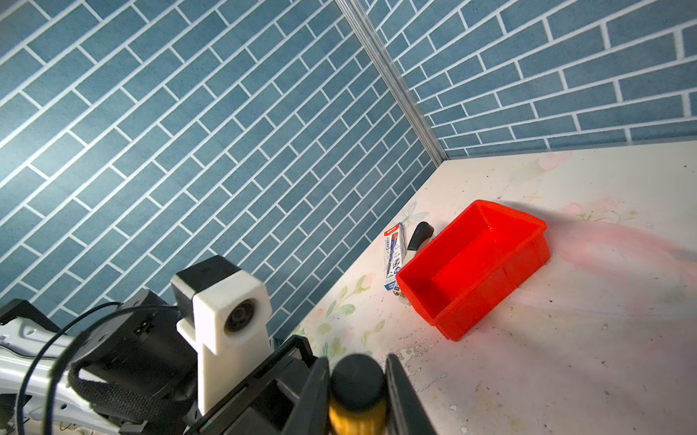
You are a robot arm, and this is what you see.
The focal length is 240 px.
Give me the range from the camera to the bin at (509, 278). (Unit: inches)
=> 13.0in
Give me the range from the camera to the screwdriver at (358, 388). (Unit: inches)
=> 3.1in
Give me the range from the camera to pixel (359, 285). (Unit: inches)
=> 23.8in
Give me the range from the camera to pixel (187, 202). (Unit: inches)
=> 22.5in
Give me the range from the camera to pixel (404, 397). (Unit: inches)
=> 2.8in
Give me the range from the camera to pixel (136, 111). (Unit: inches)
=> 20.1in
